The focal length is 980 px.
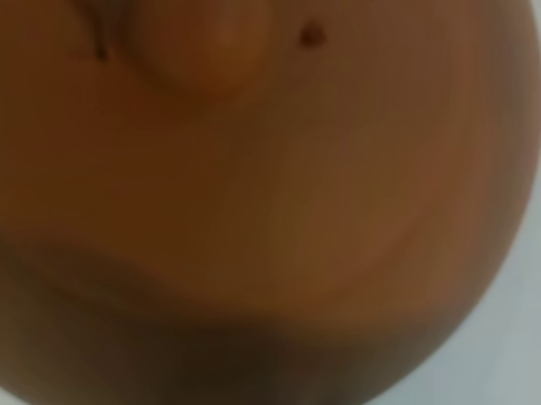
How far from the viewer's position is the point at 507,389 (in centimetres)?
51.3

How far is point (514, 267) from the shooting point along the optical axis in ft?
1.646

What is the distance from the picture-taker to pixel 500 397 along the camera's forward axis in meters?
0.514

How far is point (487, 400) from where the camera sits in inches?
20.31

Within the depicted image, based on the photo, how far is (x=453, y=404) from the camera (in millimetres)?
519

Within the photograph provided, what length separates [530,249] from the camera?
49.9 centimetres
